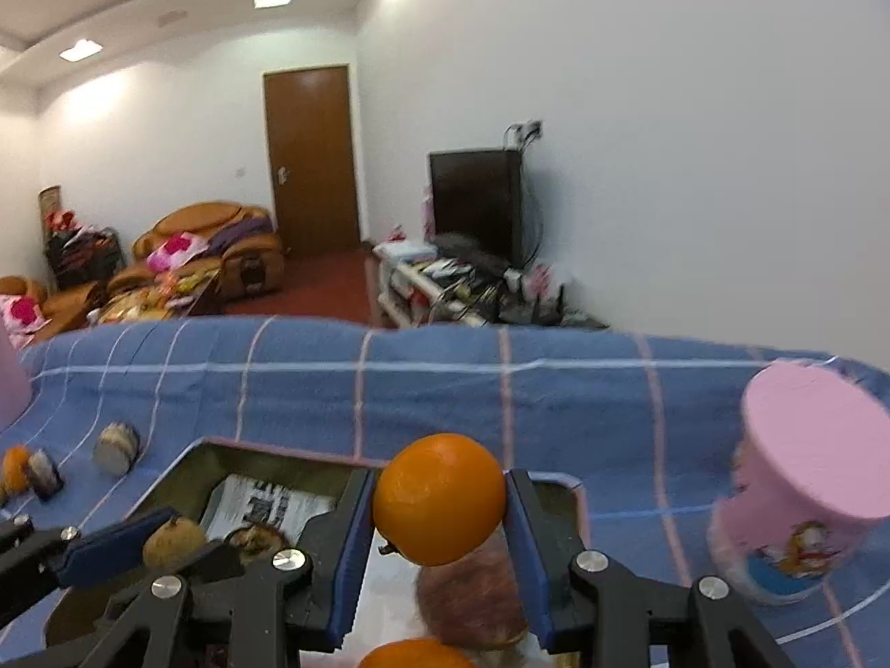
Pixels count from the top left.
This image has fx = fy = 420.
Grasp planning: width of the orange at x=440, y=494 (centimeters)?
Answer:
Side to side, the width of the orange at x=440, y=494 is about 3.8 centimeters.
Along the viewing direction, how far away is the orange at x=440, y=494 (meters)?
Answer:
Along the camera's viewing axis, the orange at x=440, y=494 is 0.106 meters out.
